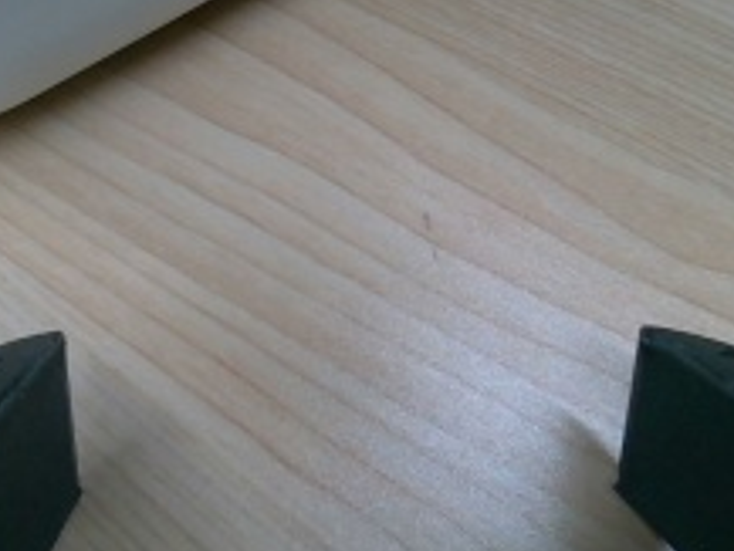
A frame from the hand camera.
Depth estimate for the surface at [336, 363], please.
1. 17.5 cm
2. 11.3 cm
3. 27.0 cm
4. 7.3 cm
2
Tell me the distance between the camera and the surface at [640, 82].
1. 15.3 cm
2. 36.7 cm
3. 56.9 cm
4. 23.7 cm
1
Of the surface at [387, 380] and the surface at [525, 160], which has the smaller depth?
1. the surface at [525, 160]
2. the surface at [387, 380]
2
